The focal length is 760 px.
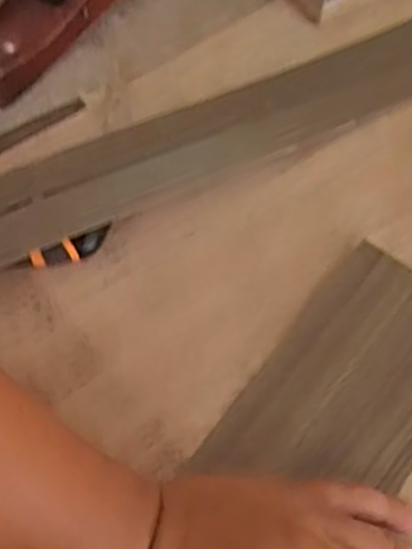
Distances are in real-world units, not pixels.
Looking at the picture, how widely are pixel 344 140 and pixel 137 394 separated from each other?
201 mm

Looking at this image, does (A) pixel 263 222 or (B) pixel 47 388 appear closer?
(B) pixel 47 388

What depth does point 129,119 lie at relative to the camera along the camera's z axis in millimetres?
480

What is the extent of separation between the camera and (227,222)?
0.440m

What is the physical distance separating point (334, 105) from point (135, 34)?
15.0 centimetres

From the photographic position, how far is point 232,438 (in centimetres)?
37.7

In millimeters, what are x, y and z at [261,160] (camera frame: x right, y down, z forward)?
(33, -68, 458)

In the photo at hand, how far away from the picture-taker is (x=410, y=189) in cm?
45.2

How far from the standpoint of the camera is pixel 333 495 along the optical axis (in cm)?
33.7

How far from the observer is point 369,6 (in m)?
0.518

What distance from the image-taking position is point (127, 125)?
0.478 m

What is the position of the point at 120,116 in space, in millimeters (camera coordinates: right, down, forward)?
(-53, -98, 482)

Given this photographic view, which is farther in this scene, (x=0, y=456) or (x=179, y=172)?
(x=179, y=172)

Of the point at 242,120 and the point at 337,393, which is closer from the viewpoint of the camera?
the point at 337,393

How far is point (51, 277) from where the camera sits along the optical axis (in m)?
0.427

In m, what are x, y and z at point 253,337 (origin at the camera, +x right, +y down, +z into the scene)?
(0.026, 0.034, 0.410)

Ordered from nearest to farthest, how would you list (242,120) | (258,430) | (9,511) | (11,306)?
(9,511) → (258,430) → (11,306) → (242,120)

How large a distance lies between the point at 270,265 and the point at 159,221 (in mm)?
69

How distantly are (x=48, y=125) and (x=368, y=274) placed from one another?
22.2 cm

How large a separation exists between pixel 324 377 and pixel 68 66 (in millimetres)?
280

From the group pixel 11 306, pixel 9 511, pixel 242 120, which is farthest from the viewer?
pixel 242 120

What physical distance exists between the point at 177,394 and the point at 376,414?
0.104 metres

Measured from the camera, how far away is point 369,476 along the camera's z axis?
36.5 cm
